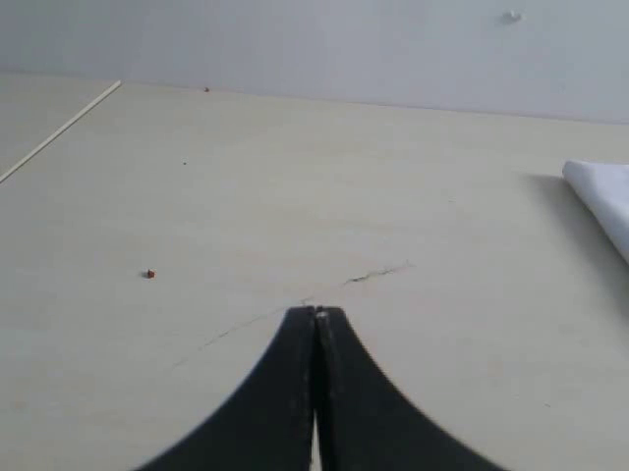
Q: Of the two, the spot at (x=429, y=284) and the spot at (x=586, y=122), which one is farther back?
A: the spot at (x=586, y=122)
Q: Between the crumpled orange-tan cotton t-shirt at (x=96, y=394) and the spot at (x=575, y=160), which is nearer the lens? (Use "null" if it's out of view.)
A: null
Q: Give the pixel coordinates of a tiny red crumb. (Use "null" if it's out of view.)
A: (x=148, y=274)
